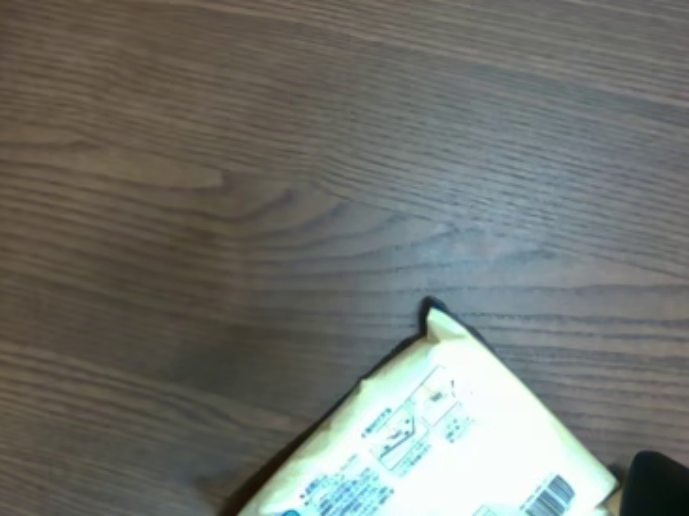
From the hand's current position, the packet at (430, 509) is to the right.
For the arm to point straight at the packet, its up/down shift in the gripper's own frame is 0.173 m down.
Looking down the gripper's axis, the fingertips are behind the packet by 0.153 m.
